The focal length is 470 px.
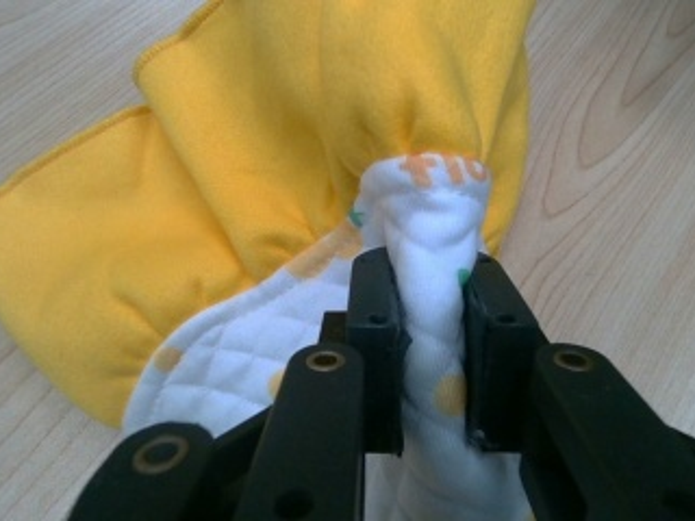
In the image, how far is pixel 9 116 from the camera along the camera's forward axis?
18.3 centimetres

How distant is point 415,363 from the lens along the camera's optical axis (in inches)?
3.27

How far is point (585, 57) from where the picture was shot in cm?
20.2

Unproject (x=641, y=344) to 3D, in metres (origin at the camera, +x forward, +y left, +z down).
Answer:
(0.160, -0.104, 0.030)

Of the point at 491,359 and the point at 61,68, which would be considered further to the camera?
the point at 61,68

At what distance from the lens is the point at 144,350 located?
0.12m

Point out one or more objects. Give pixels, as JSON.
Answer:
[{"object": "cloth", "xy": [270, 131]}]

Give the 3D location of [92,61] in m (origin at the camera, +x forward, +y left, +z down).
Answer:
(0.193, 0.102, -0.080)

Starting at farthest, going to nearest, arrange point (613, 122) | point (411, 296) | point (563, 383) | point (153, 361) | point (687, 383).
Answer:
point (613, 122), point (687, 383), point (153, 361), point (411, 296), point (563, 383)

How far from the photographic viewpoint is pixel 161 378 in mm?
115

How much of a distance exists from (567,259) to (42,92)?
0.21 m

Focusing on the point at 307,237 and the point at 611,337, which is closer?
the point at 307,237

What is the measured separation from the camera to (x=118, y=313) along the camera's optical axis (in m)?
0.12

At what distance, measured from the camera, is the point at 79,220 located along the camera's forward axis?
0.14 m

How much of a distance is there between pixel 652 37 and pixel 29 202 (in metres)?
0.25

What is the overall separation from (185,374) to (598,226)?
0.15m

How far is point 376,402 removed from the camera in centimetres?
7.9
